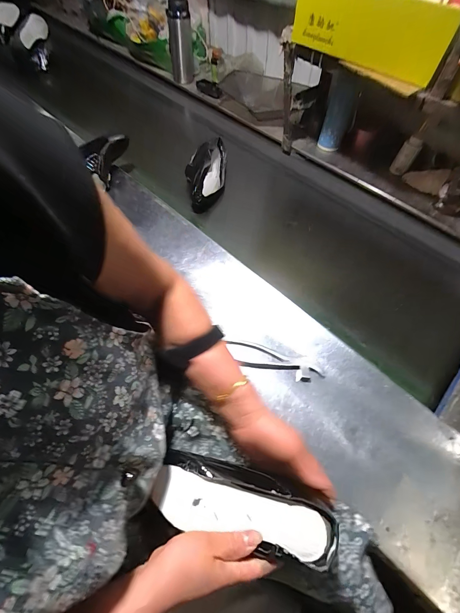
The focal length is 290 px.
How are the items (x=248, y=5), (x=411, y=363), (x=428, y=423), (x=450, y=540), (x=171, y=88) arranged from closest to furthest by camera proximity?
(x=450, y=540) → (x=428, y=423) → (x=411, y=363) → (x=248, y=5) → (x=171, y=88)

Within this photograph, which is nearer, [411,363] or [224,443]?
[224,443]

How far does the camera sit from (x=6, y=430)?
17.5cm

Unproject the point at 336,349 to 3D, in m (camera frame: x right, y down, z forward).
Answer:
(0.204, 0.081, 0.550)

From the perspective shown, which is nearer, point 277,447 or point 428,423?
point 277,447

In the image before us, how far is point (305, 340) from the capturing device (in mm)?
557

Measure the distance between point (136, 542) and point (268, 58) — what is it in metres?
1.335

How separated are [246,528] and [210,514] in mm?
43

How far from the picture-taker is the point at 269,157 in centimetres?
91.2

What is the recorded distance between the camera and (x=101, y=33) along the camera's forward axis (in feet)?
4.131

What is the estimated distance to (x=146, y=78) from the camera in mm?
1181

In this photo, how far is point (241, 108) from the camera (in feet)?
3.191

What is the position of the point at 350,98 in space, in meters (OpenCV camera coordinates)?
(0.368, -0.634, 0.881)

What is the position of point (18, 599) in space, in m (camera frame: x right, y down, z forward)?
(-0.133, 0.185, 0.182)

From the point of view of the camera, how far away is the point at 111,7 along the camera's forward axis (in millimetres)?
1102

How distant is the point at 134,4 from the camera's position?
1108mm

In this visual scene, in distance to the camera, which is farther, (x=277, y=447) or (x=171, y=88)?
(x=171, y=88)

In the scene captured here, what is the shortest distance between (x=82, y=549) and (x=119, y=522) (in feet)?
0.128

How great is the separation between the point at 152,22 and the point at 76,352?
1.414 meters

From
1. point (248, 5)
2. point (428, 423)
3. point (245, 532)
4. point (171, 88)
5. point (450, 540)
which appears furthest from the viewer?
point (171, 88)

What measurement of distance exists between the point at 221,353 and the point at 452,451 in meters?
0.413

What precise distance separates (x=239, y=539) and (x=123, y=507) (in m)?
0.136

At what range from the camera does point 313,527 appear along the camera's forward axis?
322 mm
